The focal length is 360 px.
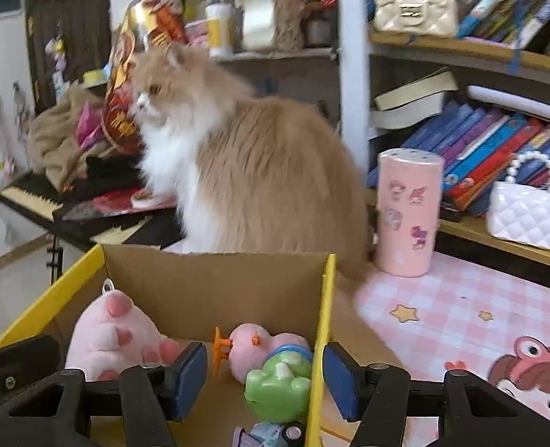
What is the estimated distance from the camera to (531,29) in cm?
39.8

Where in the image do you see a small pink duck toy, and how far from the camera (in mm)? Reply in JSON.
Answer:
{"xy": [254, 344], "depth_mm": 302}

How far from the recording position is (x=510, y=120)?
0.48 meters

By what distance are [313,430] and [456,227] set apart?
0.48 m

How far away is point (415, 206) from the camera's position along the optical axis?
44.0 centimetres

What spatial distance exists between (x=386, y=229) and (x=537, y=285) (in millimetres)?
261

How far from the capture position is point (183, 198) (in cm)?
48.2

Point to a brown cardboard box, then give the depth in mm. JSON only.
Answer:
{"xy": [217, 285], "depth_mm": 337}

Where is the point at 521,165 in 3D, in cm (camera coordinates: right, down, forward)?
(38.0, -10.0, 46.7)

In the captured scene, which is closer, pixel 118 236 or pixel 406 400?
pixel 406 400

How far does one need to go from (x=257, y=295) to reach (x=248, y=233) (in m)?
0.10

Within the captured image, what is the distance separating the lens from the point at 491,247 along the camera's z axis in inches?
20.30

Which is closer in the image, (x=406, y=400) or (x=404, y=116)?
(x=406, y=400)

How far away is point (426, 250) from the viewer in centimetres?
46.7

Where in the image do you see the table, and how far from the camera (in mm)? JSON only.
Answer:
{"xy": [461, 309], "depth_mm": 410}

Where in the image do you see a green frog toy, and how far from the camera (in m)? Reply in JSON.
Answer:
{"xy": [280, 385], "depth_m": 0.229}

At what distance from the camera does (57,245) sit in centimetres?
122.3

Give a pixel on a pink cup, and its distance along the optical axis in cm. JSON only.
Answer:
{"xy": [407, 211], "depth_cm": 44.7}

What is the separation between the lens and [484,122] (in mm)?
511

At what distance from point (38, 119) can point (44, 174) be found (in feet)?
0.67

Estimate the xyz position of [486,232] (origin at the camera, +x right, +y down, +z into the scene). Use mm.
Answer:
(335, 6, 510)
